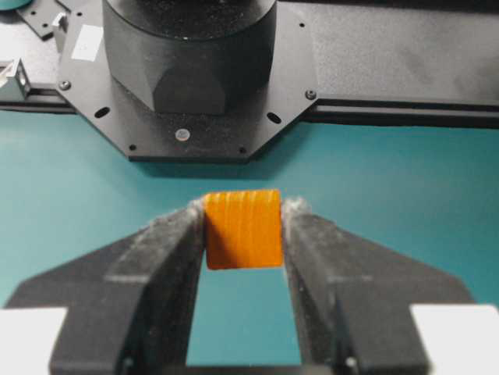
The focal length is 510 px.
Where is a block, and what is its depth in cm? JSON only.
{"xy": [243, 227], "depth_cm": 14.2}
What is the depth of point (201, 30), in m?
0.323
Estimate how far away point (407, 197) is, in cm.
38.2
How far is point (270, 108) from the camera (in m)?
0.391
